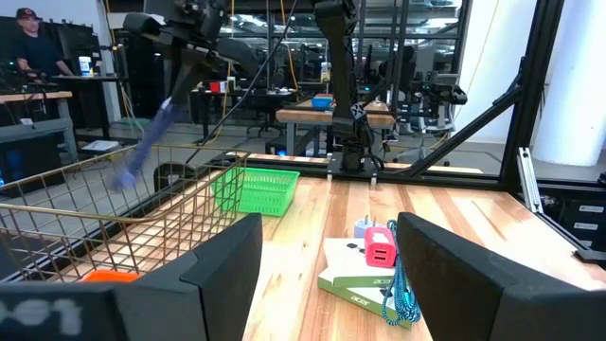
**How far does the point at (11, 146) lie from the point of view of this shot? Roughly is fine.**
Approximately 220 cm.

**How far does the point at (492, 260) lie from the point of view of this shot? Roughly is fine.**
Approximately 7 cm.

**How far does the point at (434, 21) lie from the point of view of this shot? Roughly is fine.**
Approximately 357 cm.

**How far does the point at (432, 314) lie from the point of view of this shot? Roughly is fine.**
Approximately 8 cm.

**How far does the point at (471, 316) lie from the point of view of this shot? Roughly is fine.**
Approximately 7 cm.

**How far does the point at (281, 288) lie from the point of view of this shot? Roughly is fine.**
Approximately 38 cm.

